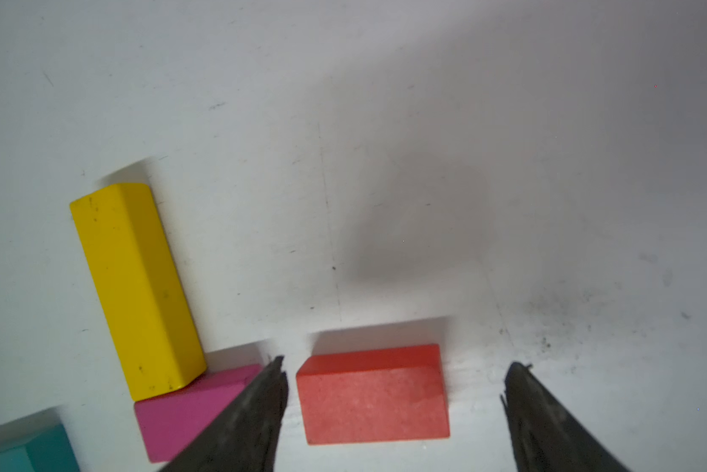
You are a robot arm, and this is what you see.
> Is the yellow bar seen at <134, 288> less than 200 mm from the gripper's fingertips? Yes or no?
Yes
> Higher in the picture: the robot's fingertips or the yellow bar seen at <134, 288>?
The yellow bar seen at <134, 288>
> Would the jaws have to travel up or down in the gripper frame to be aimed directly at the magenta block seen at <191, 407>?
Down
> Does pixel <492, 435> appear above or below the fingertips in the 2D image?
Below
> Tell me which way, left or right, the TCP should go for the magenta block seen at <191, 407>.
Left
